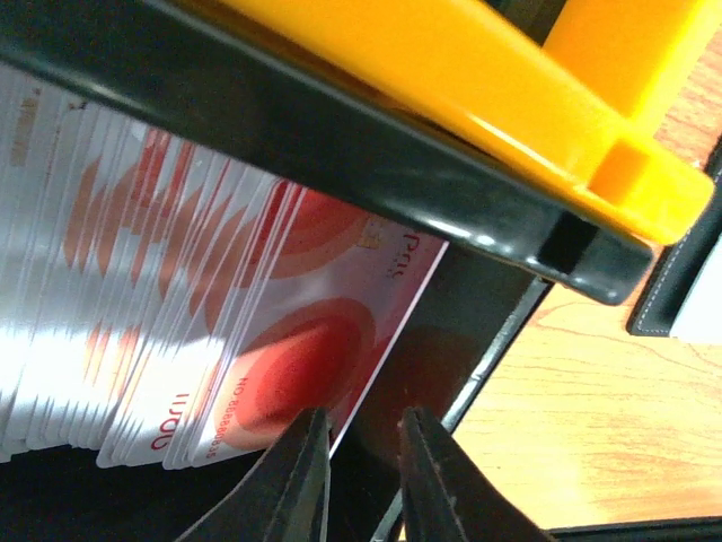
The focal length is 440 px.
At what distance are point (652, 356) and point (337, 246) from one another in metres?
0.187

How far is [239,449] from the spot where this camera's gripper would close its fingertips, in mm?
40

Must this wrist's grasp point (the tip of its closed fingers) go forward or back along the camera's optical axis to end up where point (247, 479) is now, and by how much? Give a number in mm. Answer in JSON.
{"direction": "back", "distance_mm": 32}

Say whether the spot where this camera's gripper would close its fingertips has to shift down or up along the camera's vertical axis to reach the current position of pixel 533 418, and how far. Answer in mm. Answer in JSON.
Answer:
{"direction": "down", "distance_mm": 32}

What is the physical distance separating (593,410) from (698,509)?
176mm

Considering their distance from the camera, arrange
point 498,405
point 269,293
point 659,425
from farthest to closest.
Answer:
point 659,425 → point 498,405 → point 269,293

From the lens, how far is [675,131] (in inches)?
5.99

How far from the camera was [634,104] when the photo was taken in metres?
0.090

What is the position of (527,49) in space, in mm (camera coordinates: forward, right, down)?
(43, 17, -22)

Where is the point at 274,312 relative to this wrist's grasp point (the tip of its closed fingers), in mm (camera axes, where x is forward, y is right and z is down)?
(3, -20, -26)

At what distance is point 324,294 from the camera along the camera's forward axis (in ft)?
0.328

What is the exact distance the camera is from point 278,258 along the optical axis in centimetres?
9.1

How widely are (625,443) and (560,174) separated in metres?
0.242

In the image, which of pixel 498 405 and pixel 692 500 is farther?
pixel 692 500

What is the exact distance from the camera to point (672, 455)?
255 millimetres

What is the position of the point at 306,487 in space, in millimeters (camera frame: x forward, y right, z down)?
(68, -8, 33)

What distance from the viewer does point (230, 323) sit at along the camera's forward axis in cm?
9.4

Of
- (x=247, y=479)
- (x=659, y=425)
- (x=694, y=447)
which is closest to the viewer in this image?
(x=247, y=479)

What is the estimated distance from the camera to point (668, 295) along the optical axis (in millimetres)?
183

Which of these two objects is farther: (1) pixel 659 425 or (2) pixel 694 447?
(2) pixel 694 447

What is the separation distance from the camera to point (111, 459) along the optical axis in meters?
0.100

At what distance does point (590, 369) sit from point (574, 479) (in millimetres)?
77

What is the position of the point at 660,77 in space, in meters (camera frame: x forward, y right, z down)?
(0.088, 0.061, -0.039)

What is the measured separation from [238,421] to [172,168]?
2.55 inches

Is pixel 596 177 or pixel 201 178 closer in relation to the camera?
pixel 596 177

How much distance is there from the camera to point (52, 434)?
92 mm

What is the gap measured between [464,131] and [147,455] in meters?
0.103
